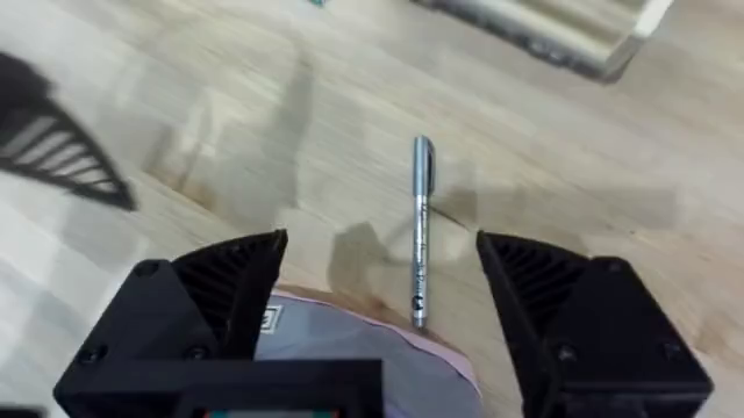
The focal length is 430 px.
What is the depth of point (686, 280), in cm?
28.9
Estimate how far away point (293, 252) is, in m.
0.340
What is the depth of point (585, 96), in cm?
31.0
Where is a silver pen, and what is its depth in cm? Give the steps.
Pixel: (421, 226)
Endpoints: (422, 328), (424, 136)
Size in pixels = √((424 - 422)² + (328 - 136)²) = 192 px
Physical size ≈ 14.2 cm
Depth = focal length × physical size / size in pixels = 430 × 14.2 / 192 = 31.8 cm
